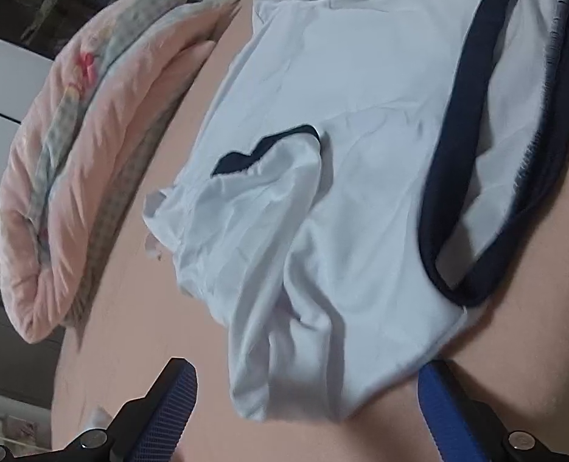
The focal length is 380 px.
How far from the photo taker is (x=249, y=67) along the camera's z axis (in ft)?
1.291

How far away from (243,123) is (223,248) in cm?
18.7

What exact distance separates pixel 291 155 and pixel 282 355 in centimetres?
11.2

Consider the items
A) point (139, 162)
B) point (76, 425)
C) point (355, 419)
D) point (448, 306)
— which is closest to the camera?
point (448, 306)

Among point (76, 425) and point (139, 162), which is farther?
point (139, 162)

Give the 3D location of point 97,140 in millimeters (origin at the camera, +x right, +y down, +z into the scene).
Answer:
(-404, -202, 721)

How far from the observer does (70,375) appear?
86.1 centimetres

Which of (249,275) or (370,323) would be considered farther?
(249,275)

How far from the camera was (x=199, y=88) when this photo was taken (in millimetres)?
687

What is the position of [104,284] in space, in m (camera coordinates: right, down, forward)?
(-0.409, 0.114, 0.772)

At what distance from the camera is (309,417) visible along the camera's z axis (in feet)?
0.404

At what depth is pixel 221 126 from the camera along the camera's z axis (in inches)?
15.20

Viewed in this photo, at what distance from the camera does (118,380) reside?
422mm

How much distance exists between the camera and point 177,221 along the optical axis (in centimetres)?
36.5

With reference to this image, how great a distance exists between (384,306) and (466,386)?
39 mm

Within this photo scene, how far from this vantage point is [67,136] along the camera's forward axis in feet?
2.472

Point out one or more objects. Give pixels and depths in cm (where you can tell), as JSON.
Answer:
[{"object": "folded pink quilt", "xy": [80, 176], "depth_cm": 72.8}, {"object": "white shirt", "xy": [359, 103]}]

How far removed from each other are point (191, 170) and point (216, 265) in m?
0.207
